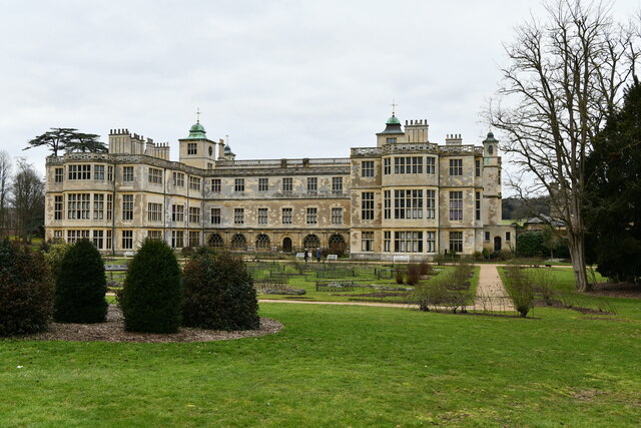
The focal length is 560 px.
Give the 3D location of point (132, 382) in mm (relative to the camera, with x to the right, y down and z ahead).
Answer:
(-2733, 2448, 8203)

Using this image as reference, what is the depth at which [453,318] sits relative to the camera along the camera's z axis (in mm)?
15938

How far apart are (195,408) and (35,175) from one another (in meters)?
76.1

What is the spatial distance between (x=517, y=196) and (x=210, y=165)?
42.1 meters

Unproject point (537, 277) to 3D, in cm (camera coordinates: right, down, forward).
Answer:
(996, 290, 2589)

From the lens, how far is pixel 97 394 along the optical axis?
24.7 feet

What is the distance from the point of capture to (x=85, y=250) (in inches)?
518

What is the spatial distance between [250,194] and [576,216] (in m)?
35.9

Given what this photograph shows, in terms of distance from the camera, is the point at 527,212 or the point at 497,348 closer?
the point at 497,348

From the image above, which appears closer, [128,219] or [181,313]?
[181,313]

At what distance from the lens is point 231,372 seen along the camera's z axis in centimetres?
909

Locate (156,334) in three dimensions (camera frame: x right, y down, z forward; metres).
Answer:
(-3.43, 2.52, 11.80)

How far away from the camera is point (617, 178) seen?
2464 cm

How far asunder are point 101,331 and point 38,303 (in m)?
1.39

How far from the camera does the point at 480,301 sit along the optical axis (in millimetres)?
20438

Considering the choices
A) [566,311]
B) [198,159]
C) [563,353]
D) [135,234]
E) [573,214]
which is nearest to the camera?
[563,353]

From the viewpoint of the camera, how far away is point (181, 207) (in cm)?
5288

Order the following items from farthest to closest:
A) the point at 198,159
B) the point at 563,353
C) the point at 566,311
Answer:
the point at 198,159 → the point at 566,311 → the point at 563,353

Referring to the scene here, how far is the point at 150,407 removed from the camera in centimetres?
711

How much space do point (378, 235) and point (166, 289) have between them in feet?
116

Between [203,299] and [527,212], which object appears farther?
[527,212]

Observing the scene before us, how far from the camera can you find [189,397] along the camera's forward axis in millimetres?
7562

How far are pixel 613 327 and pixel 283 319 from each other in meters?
8.72
